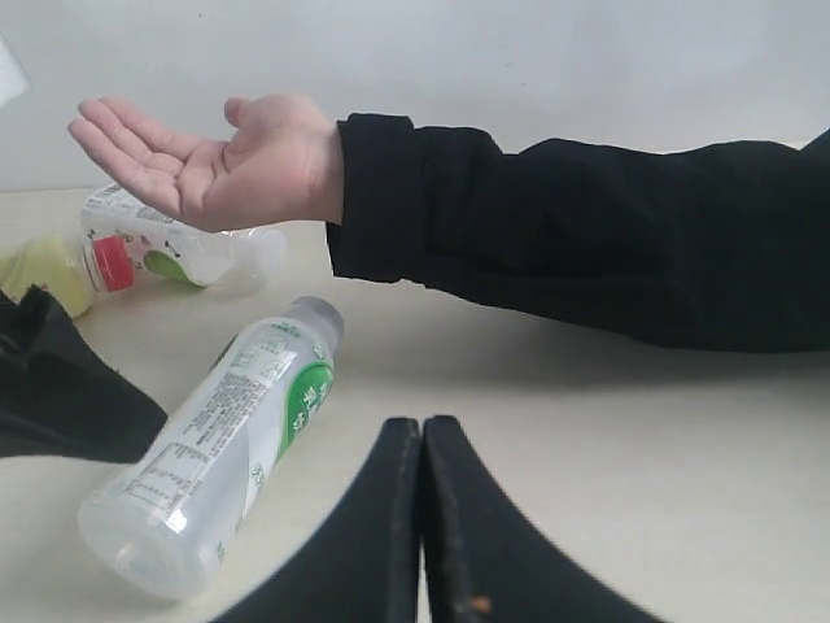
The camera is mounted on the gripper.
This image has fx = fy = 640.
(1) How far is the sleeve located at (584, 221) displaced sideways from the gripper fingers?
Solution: 8.2 centimetres right
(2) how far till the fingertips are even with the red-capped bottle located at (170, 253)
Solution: 33.9 centimetres
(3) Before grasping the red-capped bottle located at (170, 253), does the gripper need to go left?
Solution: Yes
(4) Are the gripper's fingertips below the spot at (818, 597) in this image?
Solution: No
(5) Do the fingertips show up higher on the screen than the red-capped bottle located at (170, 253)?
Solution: No
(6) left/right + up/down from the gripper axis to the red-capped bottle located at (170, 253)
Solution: 17.1 centimetres left; 6.4 centimetres down
